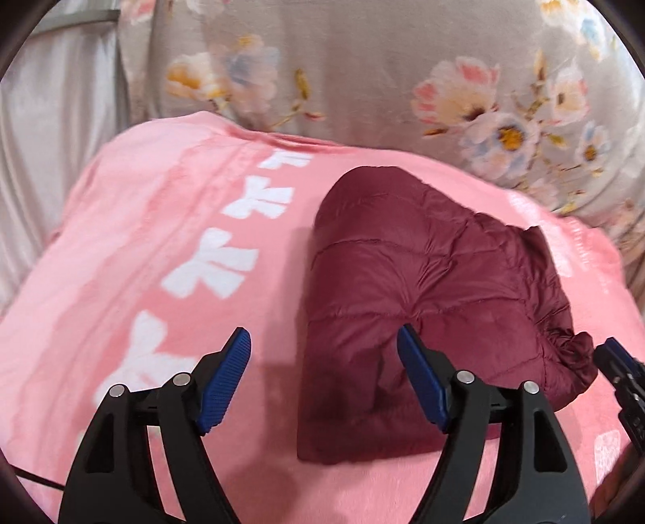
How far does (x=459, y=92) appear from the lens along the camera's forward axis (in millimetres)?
341

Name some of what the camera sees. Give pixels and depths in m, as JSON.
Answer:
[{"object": "pink blanket", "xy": [161, 242], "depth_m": 0.294}, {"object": "folded maroon quilted jacket", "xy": [423, 290], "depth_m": 0.168}]

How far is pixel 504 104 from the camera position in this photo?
331 millimetres

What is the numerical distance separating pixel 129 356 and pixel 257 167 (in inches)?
14.81

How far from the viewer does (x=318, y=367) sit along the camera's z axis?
0.14m

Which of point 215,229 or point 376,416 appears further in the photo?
point 215,229

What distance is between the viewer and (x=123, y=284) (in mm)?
229

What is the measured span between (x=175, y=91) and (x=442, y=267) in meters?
0.63

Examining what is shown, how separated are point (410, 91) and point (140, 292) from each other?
53.9 centimetres

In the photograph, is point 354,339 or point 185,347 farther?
point 185,347

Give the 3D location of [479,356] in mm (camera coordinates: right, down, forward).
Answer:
(105, 63, 132)

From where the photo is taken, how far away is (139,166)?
1.083 feet

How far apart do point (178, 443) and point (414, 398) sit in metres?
0.12

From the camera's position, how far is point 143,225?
12.07 inches

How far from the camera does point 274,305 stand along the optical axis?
0.793 feet

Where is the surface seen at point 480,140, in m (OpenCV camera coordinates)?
(0.354, -0.271, 0.425)

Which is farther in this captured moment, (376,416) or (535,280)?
(535,280)

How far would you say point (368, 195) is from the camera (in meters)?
0.23
